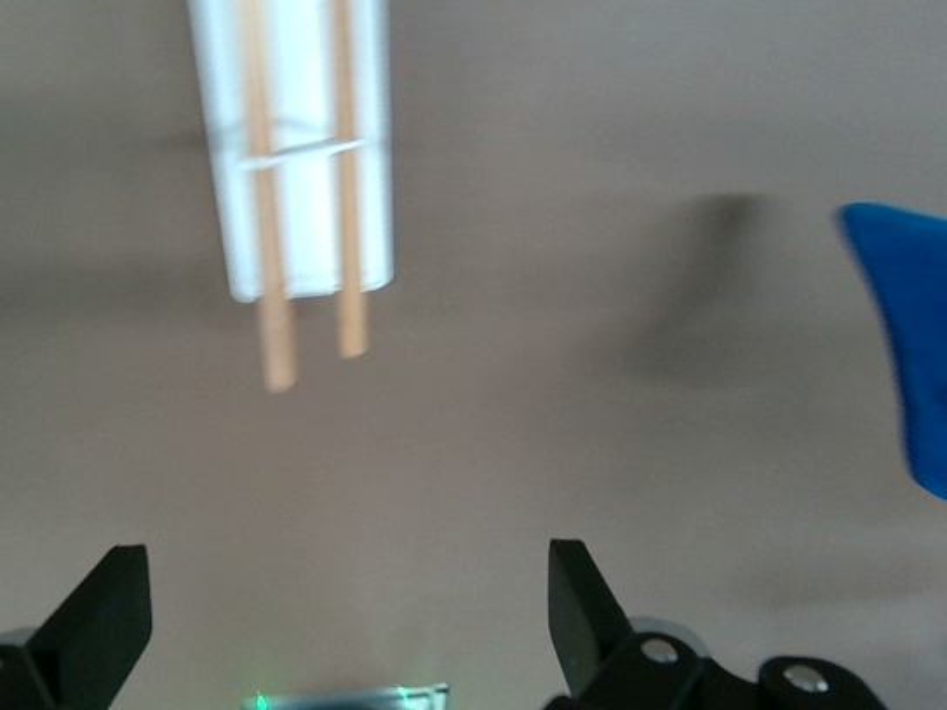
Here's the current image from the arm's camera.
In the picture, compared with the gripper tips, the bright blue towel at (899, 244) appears higher.
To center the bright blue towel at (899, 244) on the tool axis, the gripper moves 31.4 centimeters to the right and 7.4 centimeters up.
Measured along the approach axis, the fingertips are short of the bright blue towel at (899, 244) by 24.7 centimeters.
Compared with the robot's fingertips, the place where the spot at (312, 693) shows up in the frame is lower.
